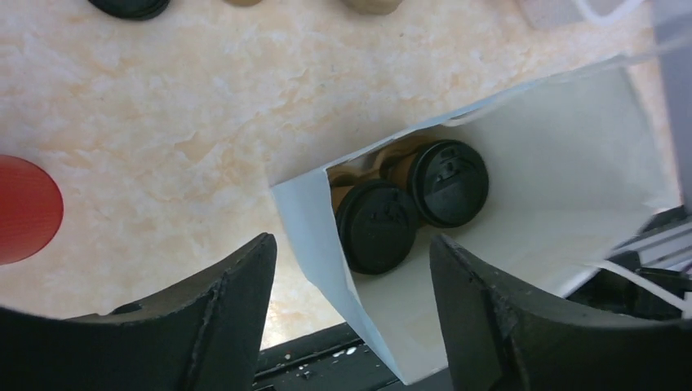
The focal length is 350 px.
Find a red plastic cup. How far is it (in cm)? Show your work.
Location: (29, 191)
Endpoints: (31, 163), (31, 255)
Span in the image = 255 - 163 = 92 px
Actual span ≈ 8.7 cm
Distance from the camera = focal length × actual span / span in the image = 350 × 8.7 / 92 = 33.1 cm
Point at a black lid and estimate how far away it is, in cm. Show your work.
Location: (375, 211)
Endpoints: (367, 181), (389, 269)
Span in the image = √((389 - 367)² + (269 - 181)²) = 91 px
Actual span ≈ 8.7 cm
Distance from the camera = focal length × actual span / span in the image = 350 × 8.7 / 91 = 33.5 cm
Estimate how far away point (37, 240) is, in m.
0.322
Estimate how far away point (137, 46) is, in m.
0.373
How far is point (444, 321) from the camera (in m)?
0.122
